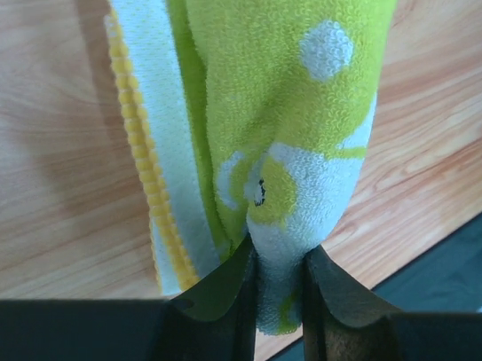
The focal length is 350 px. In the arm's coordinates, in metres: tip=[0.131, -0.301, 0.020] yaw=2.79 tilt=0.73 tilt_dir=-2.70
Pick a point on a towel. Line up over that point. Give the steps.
Towel: at (248, 76)
Going straight down, the gripper lands at: (261, 226)
Offset right in the image: about -0.023 m
Offset up in the image: about 0.068 m
Image right, in the arm's axes = (cos(yaw), sin(yaw)) = (cos(2.79), sin(2.79)) = (-0.939, 0.344)
Image up, in the arm's axes = (-sin(yaw), cos(yaw)) = (-0.344, -0.939)
Move = offset right * image right + offset up * image up = -0.023 * (-0.939, 0.344) + 0.068 * (-0.344, -0.939) = (-0.002, -0.072) m
Target = tip + move = (0.131, -0.301) + (-0.002, -0.072) = (0.129, -0.373) m
Length of the move = sqrt((-0.002)^2 + (-0.072)^2) = 0.072 m
Already lined up (within 0.02 m)? 0.072 >= 0.02, so no
